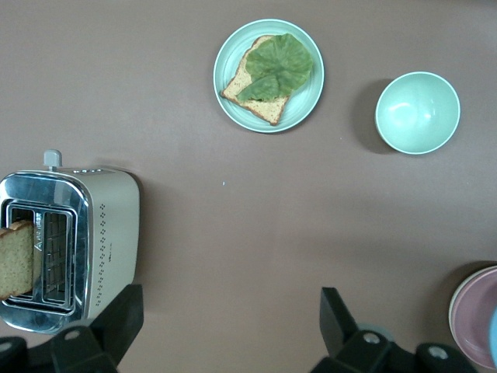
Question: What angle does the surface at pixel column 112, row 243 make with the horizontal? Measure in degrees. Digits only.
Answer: 90

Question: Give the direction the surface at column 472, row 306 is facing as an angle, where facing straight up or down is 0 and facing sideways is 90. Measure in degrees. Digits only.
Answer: 14

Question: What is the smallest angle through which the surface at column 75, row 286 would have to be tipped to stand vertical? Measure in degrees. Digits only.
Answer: 82

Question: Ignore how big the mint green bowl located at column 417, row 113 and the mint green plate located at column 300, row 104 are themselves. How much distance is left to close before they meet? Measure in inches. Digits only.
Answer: 3.8

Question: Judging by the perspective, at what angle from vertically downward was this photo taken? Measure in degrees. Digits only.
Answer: 7

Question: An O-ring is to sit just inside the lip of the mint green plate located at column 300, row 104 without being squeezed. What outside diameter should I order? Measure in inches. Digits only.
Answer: 7.6

